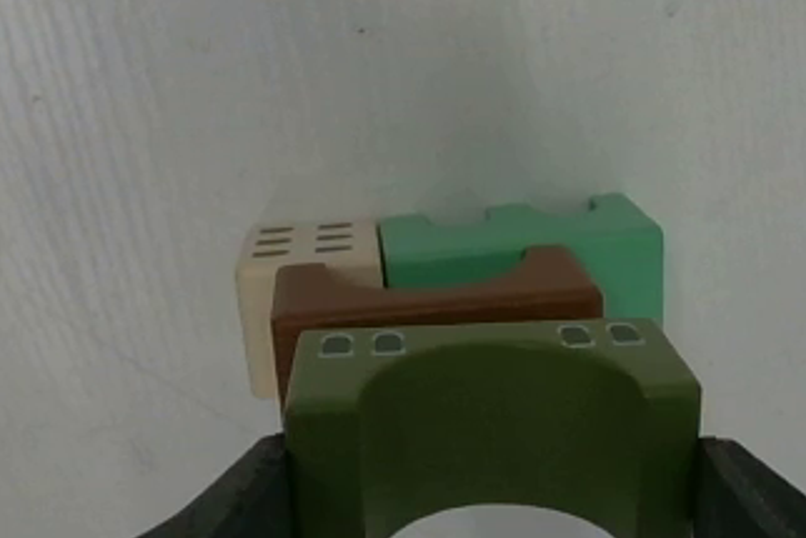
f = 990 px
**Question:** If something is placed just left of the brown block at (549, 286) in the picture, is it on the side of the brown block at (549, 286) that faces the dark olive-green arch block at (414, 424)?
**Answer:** yes

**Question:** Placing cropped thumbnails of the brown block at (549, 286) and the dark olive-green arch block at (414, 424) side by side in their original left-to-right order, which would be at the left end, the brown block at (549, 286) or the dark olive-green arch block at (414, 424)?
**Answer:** the dark olive-green arch block

